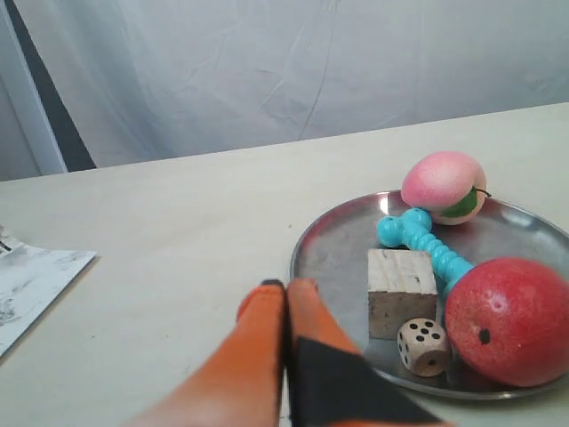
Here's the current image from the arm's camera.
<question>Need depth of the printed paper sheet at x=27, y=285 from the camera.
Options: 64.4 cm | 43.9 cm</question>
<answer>43.9 cm</answer>
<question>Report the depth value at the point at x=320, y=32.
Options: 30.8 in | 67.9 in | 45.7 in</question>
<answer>30.8 in</answer>
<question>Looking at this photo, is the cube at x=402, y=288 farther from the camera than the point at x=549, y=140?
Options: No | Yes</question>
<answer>No</answer>
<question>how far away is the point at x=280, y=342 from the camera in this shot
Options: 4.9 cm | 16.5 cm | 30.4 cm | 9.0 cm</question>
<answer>9.0 cm</answer>
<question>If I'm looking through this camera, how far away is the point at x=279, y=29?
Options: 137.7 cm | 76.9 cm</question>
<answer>76.9 cm</answer>
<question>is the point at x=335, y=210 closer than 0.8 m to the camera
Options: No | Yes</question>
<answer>Yes</answer>
